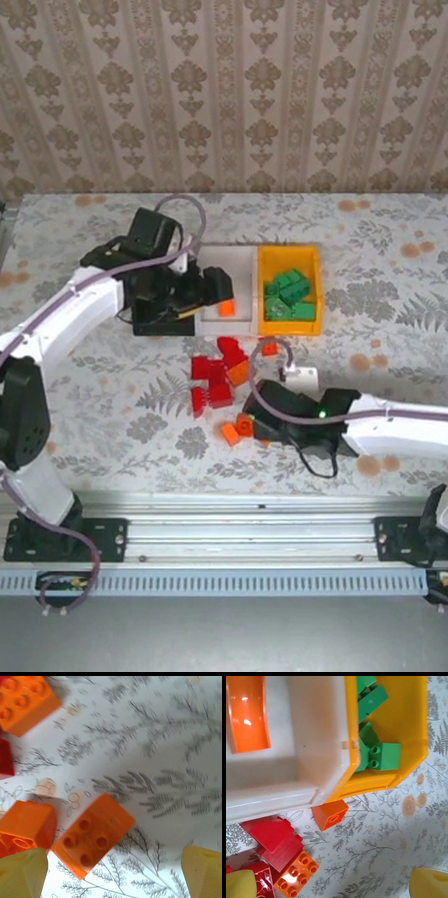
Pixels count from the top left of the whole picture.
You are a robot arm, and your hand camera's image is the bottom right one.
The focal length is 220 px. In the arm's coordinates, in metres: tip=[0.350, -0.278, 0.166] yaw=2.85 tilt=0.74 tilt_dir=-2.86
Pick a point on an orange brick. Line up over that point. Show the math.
Orange brick: pixel (329, 814)
Spot straight below the gripper: (250, 831)
Gap right in the picture: about 0.084 m
Gap up in the picture: about 0.005 m
Picture right, in the arm's axes = (cos(yaw), sin(yaw)) = (cos(2.85), sin(2.85)) = (-0.958, 0.287)
Picture up, in the arm's axes = (-sin(yaw), cos(yaw)) = (-0.287, -0.958)
Move = gap right * picture right + gap up * picture up = 0.084 * (-0.958, 0.287) + 0.005 * (-0.287, -0.958) = (-0.082, 0.019) m
Goal = tip + move = (0.350, -0.278) + (-0.082, 0.019) = (0.268, -0.259) m
Distance to move = sqrt((-0.082)^2 + 0.019^2) = 0.084 m
Lined up before the move (within 0.02 m)? 0.084 >= 0.02, so no
